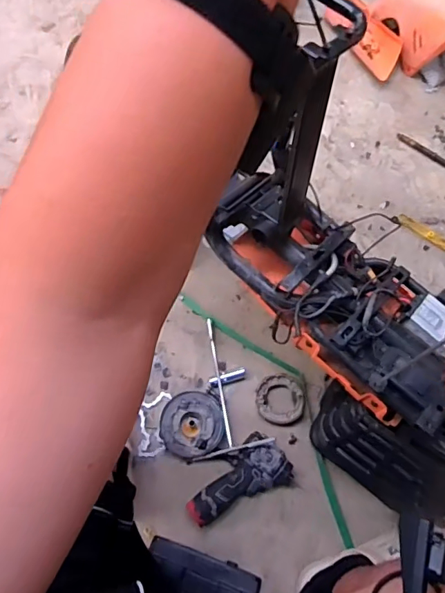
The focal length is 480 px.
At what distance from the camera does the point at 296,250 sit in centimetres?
87.0

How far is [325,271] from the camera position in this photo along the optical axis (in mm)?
839

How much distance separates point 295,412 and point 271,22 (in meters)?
0.909

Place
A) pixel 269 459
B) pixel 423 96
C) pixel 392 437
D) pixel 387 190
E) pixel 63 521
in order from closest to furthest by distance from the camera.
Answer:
pixel 63 521
pixel 392 437
pixel 269 459
pixel 387 190
pixel 423 96

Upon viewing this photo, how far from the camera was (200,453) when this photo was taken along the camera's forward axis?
95.4cm

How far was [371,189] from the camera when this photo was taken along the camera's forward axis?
129.2 cm

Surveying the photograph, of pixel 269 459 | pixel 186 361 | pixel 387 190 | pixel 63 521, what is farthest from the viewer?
pixel 387 190

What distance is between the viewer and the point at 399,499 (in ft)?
2.805

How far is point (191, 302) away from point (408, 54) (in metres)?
1.027

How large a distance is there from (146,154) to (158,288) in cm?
5.7

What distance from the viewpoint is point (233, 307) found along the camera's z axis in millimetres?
1131

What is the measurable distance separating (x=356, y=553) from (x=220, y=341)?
496 millimetres

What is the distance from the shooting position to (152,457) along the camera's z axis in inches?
37.96

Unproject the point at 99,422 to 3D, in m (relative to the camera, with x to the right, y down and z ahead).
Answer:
(-0.050, 0.051, 0.193)

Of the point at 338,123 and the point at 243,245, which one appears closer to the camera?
the point at 243,245

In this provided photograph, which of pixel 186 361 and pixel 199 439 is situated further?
pixel 186 361

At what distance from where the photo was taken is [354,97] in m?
1.434

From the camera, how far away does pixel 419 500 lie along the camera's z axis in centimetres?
83.5

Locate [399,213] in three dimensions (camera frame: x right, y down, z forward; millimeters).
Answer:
(475, -223, 1272)

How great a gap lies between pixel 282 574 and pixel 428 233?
34.03 inches

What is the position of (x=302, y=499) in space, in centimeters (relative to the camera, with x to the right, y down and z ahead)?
(16.1, 41.0, 96.0)

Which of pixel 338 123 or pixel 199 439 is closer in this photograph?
pixel 199 439

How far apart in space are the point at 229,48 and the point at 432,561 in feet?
1.497
